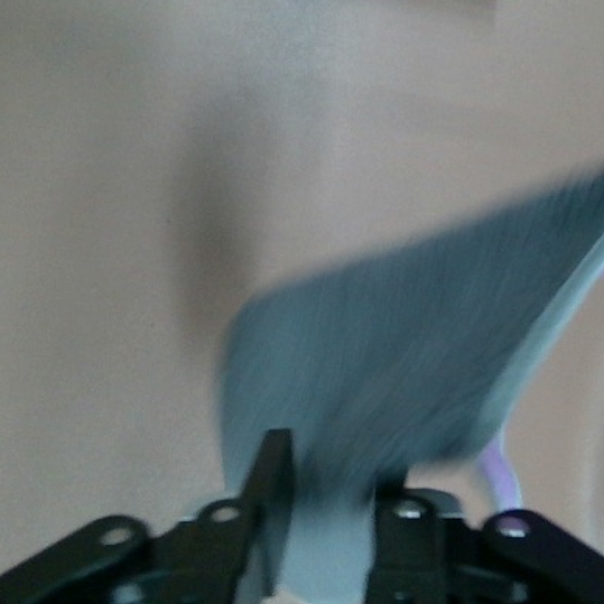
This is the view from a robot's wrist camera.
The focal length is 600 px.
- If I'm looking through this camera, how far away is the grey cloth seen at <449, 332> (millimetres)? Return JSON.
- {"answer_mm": 164}
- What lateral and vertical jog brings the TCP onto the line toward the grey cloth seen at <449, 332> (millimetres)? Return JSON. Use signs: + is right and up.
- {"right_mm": 31, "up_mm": 35}
